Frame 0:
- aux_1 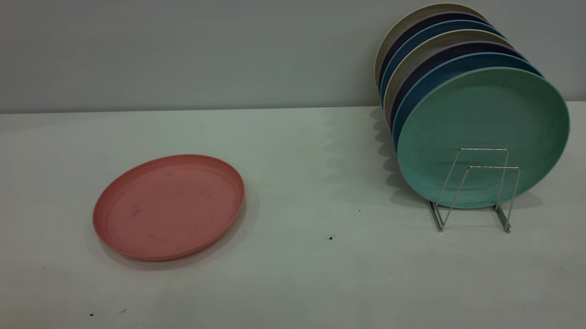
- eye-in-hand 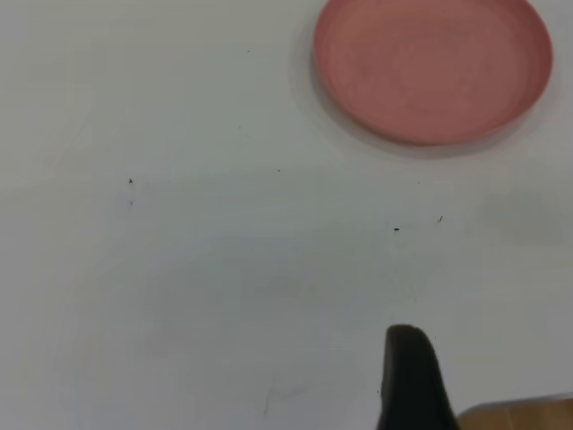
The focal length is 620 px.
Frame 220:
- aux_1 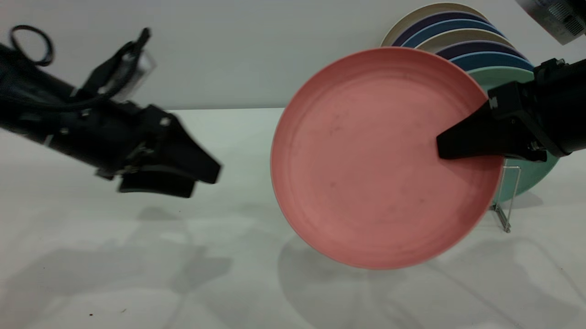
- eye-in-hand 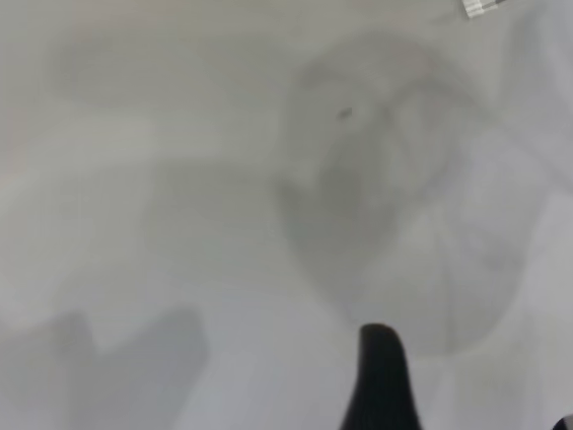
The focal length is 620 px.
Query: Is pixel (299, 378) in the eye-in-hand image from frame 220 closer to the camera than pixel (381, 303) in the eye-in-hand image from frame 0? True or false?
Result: True
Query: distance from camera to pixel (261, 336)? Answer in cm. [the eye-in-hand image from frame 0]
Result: 42.7 cm
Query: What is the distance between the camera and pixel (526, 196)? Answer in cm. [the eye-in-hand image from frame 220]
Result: 38.7 cm
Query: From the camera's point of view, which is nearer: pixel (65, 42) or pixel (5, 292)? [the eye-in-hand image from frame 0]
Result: Pixel (5, 292)
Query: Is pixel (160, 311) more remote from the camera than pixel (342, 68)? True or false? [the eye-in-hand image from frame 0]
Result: False
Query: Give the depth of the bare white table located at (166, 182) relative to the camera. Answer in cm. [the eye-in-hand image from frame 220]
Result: 21.7 cm
